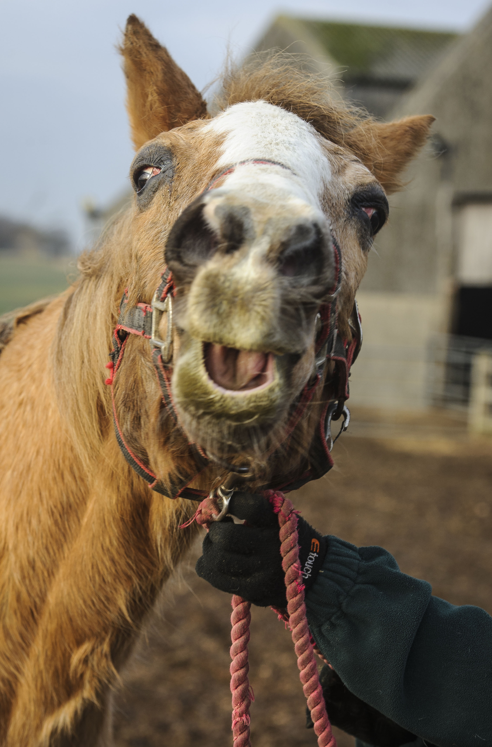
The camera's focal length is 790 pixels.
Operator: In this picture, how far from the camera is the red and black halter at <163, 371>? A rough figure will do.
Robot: Seen from the camera, the red and black halter at <163, 371> lies at a depth of 69 cm.
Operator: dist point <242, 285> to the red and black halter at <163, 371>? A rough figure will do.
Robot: Between point <242, 285> and the red and black halter at <163, 371>, the distance is 14 cm.
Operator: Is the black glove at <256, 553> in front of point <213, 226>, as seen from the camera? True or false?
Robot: False
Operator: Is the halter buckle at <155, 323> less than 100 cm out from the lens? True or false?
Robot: True
